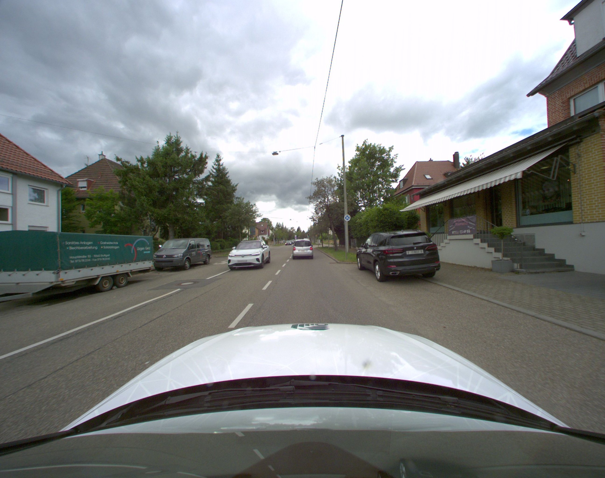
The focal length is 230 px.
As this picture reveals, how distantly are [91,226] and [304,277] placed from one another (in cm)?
2516

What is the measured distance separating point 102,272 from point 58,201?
15.8 metres

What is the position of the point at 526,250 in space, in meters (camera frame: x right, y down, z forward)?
(8.16, 0.48, 8.39)

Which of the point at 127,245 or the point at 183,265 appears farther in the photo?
the point at 183,265

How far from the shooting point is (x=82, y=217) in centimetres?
2496

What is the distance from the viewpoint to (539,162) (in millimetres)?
8678

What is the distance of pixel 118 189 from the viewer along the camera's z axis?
74.5 ft

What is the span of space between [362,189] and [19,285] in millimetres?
25662

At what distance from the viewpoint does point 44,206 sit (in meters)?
16.6

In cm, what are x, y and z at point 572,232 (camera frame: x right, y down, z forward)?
(851, -15, 724)

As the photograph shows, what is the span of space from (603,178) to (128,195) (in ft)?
101

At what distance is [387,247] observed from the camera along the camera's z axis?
748 cm

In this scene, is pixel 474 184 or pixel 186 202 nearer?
pixel 474 184

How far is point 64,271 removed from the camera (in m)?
6.58

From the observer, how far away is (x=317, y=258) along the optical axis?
1882 centimetres

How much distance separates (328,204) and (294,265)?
10.1 m

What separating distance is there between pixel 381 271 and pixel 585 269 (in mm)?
6120

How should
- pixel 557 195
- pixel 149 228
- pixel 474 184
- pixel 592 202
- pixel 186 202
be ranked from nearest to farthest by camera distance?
pixel 592 202 → pixel 557 195 → pixel 474 184 → pixel 186 202 → pixel 149 228

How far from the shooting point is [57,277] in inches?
253

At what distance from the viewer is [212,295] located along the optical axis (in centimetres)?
674

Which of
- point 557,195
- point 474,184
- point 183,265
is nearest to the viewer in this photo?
point 557,195

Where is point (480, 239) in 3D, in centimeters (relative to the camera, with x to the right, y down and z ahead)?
(703, 9, 915)

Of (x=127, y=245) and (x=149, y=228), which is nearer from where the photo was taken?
(x=127, y=245)
